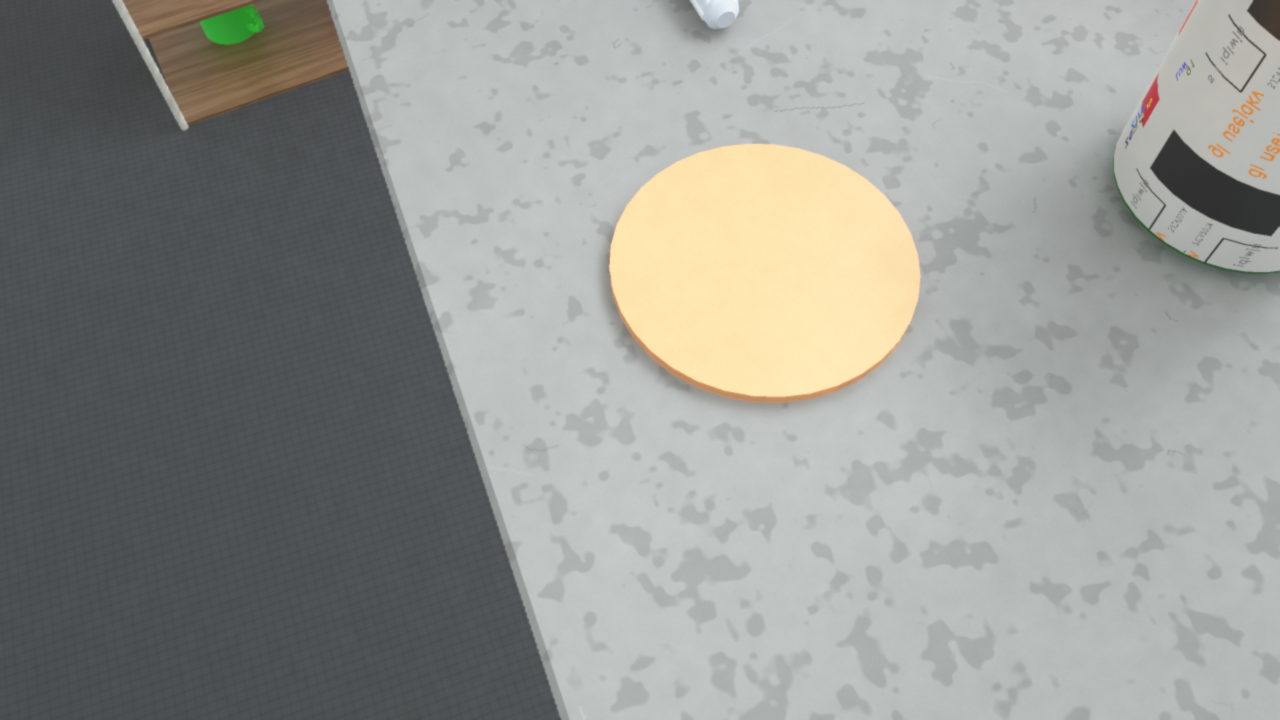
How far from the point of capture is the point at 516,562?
293 mm

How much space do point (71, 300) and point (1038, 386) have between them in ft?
4.641

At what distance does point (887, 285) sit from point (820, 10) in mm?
129

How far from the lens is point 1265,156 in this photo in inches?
11.74

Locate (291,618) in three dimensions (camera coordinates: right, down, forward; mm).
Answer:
(-394, 292, 1204)

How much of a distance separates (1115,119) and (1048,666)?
0.658 feet

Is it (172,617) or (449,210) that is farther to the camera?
(172,617)

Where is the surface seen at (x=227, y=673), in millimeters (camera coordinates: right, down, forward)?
(-454, 345, 1173)

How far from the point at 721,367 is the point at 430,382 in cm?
108.0

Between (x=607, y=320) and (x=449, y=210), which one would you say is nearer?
(x=607, y=320)

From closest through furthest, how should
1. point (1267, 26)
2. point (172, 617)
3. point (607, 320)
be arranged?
point (1267, 26) < point (607, 320) < point (172, 617)

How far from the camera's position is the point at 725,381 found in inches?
12.48

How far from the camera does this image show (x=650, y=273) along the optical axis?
0.337 m

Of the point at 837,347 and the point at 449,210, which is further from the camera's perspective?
the point at 449,210

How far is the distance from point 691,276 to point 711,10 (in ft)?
0.373

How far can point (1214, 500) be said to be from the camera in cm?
30.2

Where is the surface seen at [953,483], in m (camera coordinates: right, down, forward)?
(0.090, 0.035, 0.304)

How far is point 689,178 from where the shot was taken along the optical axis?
357 mm

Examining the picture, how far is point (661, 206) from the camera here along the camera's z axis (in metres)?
0.351

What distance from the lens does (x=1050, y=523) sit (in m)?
0.298

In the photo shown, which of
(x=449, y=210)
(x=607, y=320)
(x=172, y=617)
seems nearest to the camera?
(x=607, y=320)

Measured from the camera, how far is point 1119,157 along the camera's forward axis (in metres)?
0.353

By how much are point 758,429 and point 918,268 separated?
0.077 m
